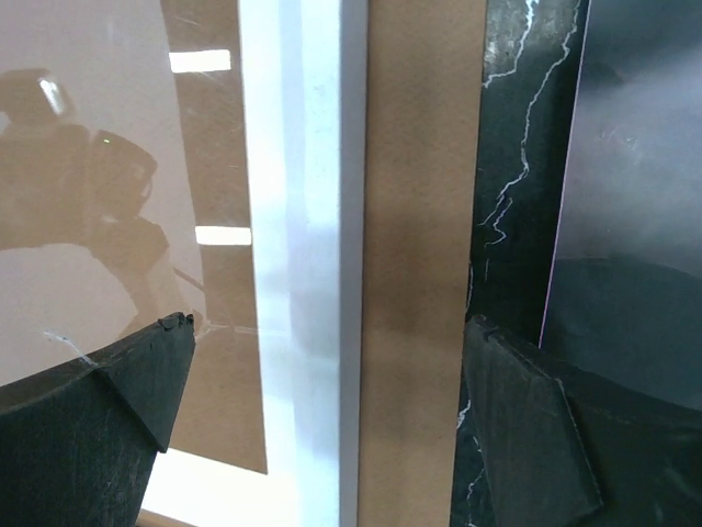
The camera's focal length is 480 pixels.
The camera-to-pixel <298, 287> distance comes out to 18.6 cm.
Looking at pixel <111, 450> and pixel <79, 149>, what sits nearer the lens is pixel <111, 450>.
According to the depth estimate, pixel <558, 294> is 15.8 cm from the camera.
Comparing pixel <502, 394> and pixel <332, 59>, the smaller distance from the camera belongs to pixel <502, 394>.
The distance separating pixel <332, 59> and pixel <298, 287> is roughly 8.3 cm.
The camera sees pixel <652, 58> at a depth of 12.9 cm.
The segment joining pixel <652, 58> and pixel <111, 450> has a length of 16.5 cm.
